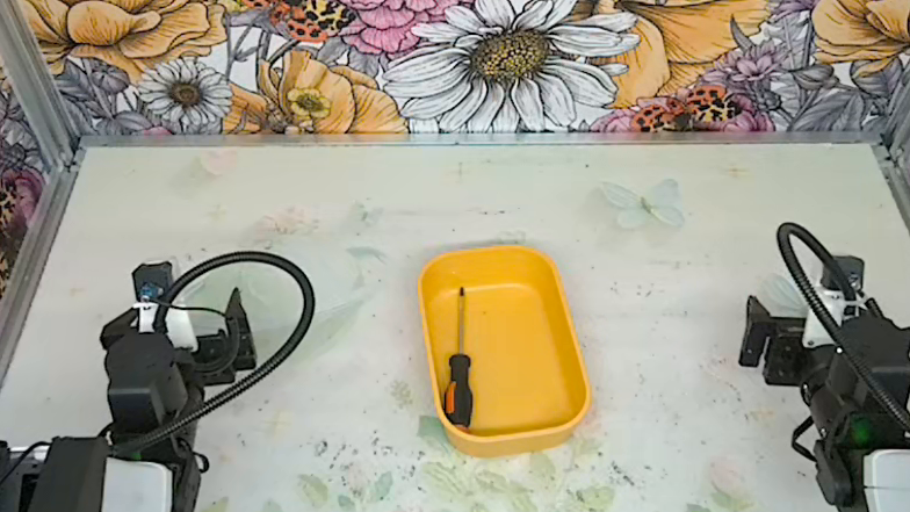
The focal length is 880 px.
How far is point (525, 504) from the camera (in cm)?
90.5
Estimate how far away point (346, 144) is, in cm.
126.1
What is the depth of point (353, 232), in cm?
114.0
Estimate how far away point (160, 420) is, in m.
0.729
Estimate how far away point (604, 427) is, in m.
0.964
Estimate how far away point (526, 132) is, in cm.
128.5
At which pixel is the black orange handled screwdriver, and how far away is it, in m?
(459, 408), 0.948 m
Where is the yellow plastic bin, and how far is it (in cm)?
(508, 310), 105.6 cm
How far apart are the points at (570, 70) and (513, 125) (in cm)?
12.7
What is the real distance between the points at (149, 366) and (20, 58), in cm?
61.0
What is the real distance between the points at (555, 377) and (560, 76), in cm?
43.0
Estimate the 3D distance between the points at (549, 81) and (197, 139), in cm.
51.5
